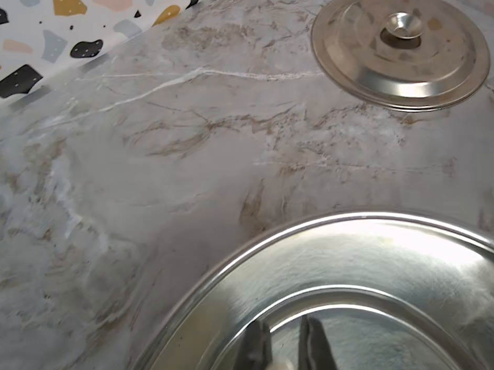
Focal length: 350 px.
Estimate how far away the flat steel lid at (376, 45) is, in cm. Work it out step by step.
Actual span ≈ 26.1 cm
Endpoints: (310, 35), (489, 63)
Span in pixels = √((489 − 310)² + (63 − 35)²) = 181 px
Depth = focal length × actual span / span in pixels = 350 × 26.1 / 181 = 50.5 cm
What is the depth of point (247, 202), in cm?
38.3
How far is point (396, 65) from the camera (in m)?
0.48
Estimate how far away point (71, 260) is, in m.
0.35
